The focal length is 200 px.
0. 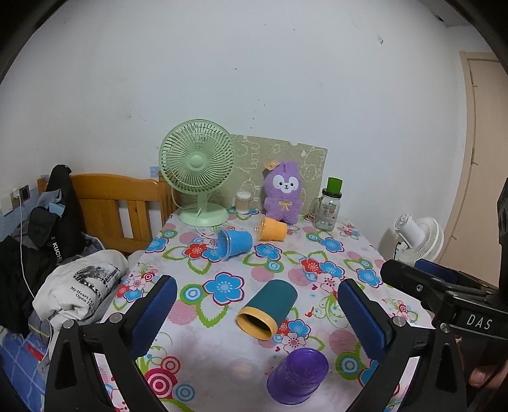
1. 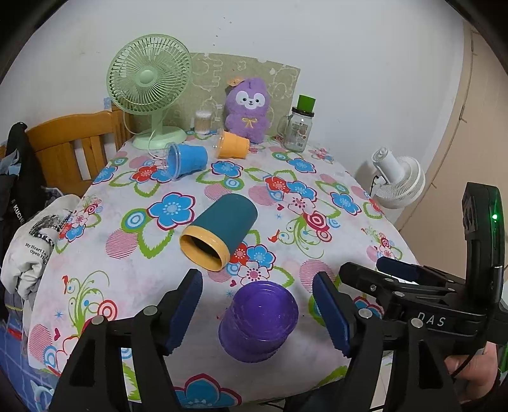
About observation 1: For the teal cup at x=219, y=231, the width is 0.062 metres.
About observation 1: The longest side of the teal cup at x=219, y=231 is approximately 0.114 metres.
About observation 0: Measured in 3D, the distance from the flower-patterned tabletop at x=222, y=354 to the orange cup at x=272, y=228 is 0.364 metres.
